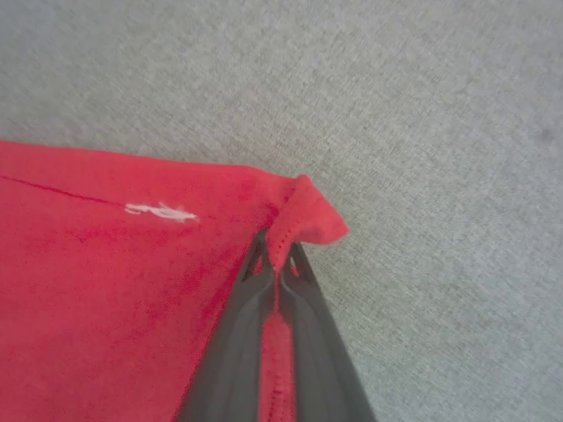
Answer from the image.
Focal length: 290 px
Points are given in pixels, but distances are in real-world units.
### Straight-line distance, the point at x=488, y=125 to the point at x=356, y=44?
About 0.068 meters.

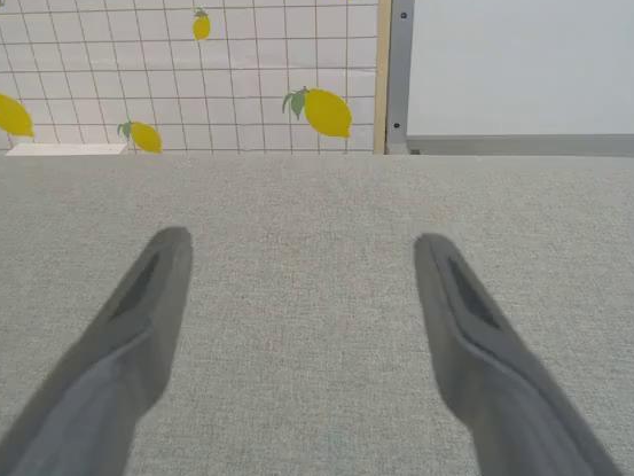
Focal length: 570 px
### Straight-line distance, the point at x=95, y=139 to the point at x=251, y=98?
About 0.310 meters.

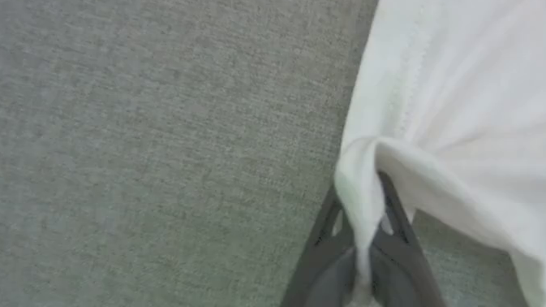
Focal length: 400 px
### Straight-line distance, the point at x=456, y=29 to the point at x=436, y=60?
About 0.014 meters.

